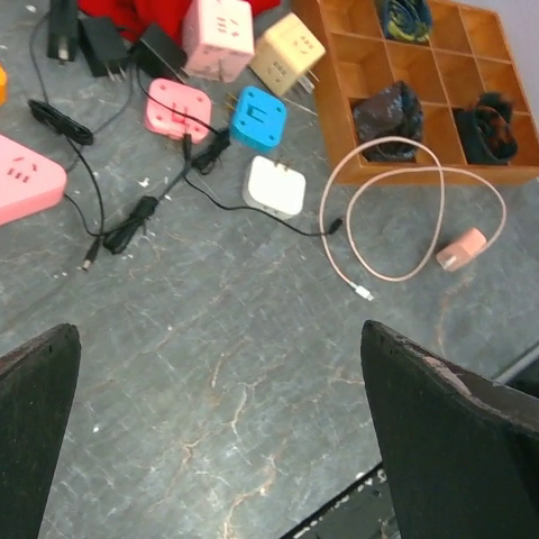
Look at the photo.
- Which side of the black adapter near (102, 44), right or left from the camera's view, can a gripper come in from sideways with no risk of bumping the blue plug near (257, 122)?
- Left.
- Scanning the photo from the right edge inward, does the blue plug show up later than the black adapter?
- No.
